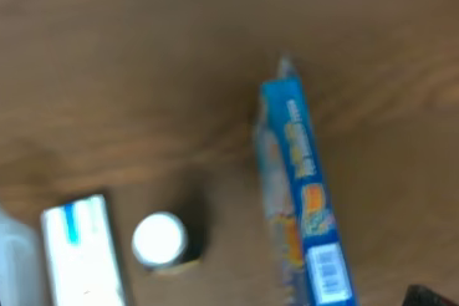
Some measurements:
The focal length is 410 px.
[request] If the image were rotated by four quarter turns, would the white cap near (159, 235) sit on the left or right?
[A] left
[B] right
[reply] A
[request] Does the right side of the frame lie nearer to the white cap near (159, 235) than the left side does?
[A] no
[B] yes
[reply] A
